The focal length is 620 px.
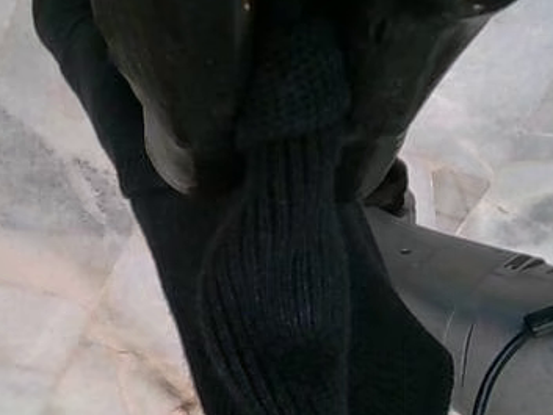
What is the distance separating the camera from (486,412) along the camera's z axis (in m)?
0.32

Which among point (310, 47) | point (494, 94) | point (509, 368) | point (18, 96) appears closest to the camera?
point (310, 47)

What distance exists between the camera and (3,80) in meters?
0.75

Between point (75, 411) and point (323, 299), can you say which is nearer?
point (323, 299)

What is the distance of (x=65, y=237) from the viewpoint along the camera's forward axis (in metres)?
0.86

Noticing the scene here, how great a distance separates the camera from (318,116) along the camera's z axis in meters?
0.06

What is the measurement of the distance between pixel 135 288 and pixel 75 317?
10.0 centimetres

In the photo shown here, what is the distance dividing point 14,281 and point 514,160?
76.0cm

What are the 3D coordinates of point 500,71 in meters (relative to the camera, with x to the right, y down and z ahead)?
(0.309, -0.189, 0.914)

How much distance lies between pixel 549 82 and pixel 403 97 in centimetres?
96.4

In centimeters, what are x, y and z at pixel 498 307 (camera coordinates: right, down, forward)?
(10.9, 5.0, 31.9)

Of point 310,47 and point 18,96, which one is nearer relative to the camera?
point 310,47

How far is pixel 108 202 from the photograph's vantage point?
0.85 m

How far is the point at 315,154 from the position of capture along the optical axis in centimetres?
6.4

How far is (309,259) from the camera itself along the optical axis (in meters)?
0.06

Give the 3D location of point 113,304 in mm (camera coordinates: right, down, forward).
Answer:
(-247, 147, 925)

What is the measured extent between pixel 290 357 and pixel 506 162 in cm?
98.6

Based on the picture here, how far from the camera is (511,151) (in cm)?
97.6

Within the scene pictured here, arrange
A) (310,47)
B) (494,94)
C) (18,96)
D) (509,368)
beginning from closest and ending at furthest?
(310,47), (509,368), (18,96), (494,94)

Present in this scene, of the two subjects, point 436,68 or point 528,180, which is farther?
point 528,180

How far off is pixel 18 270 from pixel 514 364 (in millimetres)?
732

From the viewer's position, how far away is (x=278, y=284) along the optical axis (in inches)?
2.44

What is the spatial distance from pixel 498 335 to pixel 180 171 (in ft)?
0.89
